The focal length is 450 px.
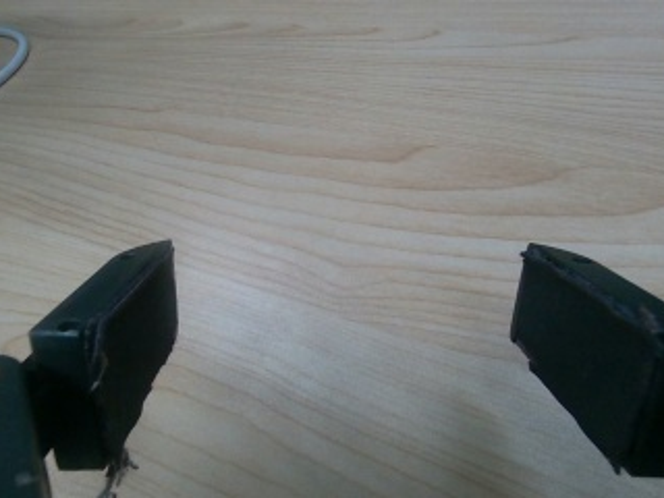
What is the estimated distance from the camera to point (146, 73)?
252 mm

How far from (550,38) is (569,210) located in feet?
0.391

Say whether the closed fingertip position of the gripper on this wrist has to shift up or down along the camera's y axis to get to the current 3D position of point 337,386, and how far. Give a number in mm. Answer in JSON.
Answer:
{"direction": "down", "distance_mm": 31}

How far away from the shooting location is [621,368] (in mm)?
71

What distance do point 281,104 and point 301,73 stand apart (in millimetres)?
28

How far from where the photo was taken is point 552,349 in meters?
0.088

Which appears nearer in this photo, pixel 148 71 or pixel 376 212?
pixel 376 212

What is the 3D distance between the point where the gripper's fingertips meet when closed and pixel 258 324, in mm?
39

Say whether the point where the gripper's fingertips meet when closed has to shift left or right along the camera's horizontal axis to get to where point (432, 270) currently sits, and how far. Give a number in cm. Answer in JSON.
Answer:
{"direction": "right", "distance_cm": 3.1}

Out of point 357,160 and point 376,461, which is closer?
point 376,461

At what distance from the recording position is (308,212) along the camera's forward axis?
6.58 inches

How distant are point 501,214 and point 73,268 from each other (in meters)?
0.155

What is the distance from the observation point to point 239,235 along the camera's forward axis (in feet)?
0.536

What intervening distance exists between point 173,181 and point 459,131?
4.77 inches

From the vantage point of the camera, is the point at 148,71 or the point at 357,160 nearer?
the point at 357,160

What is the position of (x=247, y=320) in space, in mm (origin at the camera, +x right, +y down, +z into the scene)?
(-26, 22, 140)

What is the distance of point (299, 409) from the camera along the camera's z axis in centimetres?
12.0

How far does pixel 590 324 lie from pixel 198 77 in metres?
0.228

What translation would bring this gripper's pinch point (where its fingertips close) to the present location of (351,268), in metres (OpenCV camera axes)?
(0.005, 0.000, 0.036)

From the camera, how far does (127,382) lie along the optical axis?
0.234 ft

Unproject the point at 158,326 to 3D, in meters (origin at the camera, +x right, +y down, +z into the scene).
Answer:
(-0.034, 0.015, 0.085)

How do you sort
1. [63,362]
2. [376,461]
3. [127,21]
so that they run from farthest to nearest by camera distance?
[127,21] → [376,461] → [63,362]

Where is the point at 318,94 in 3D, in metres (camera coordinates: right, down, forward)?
(-0.007, -0.075, 0.218)

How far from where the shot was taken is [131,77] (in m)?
0.250

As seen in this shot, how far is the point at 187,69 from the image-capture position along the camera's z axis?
0.249 metres

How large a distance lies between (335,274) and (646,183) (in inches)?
4.37

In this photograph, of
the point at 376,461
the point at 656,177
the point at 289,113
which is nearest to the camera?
the point at 376,461
